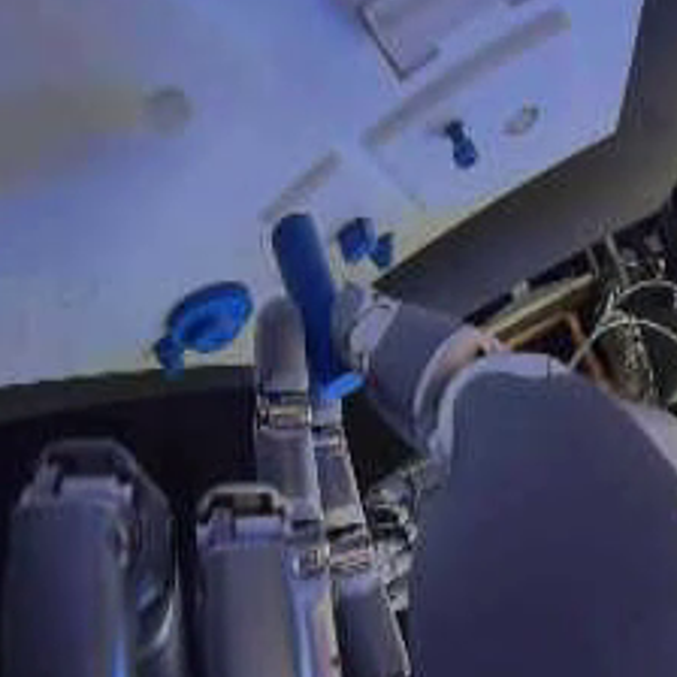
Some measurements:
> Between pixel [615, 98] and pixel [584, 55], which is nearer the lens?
pixel [584, 55]
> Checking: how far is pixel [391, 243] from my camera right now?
30.1 centimeters
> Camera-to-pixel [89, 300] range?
21.3 centimeters
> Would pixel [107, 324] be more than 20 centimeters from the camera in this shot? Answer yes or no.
yes
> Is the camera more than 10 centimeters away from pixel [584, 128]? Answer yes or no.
yes
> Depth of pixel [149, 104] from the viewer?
14.0 centimeters
